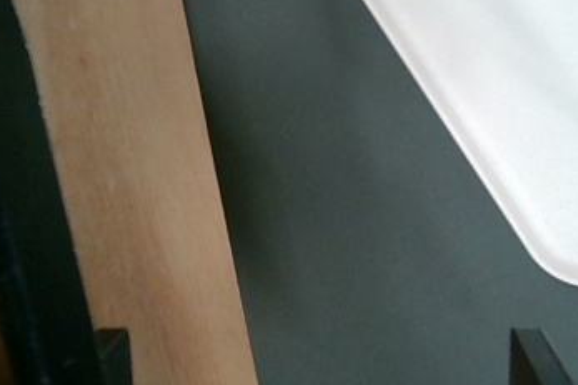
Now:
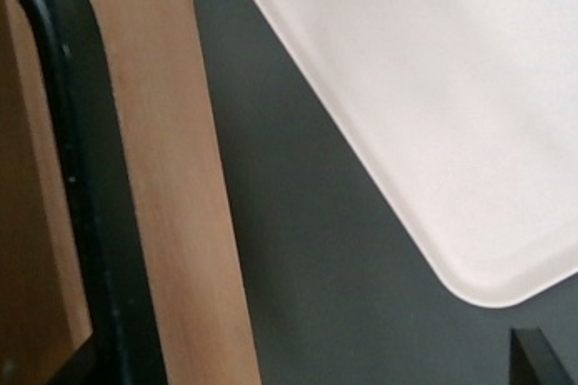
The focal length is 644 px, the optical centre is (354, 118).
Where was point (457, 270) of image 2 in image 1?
[548, 245]
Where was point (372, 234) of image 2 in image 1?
[453, 203]
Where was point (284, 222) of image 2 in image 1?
[353, 188]
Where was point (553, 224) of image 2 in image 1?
out of view
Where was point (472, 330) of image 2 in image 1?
[562, 309]
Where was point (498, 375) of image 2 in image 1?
out of view
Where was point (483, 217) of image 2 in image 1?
out of view
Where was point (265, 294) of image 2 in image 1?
[331, 264]
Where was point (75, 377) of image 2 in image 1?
on the gripper
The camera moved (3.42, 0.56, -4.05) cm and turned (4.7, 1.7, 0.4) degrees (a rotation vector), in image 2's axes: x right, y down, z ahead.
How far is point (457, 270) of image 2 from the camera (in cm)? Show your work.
Match in image 1: (548, 245)
Lens distortion: small
Without the rotation = (548, 245) rotated by (-4.7, -1.7, -0.4) degrees = (532, 298)
Parallax in x = 532 - 457 = 75 px
Pixels from centre = 532 - 354 = 178 px
Depth = (focal length * move right - pixels from centre * move ahead) / parallax = (644 * 3.42 - 178 * (-4.05)) / 75 = (2202.48 - (-720.9)) / 75 = 2923.38 / 75 = 39.0 cm
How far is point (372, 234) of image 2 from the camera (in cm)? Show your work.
Match in image 1: (453, 203)
Lens distortion: small
Without the rotation = (453, 203) rotated by (-4.7, -1.7, -0.4) degrees = (436, 256)
Parallax in x = 436 - 372 = 64 px
Pixels from centre = 436 - 354 = 82 px
Depth = (focal length * move right - pixels from centre * move ahead) / parallax = (644 * 3.42 - 82 * (-4.05)) / 64 = (2202.48 - (-332.1)) / 64 = 2534.58 / 64 = 39.6 cm
